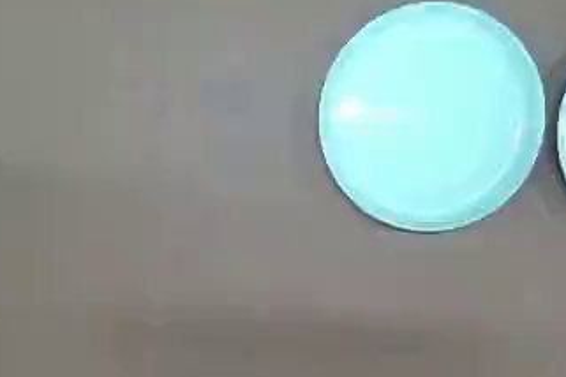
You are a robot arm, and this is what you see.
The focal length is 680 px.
Is a gripper opening of 40 cm too small to fit around the mint green plate @ (434, 99)? Yes or no? no
If we moved the mint green plate @ (434, 99) instead of the camera, which way sideways would it need to go to be horizontally centred in the photo? left
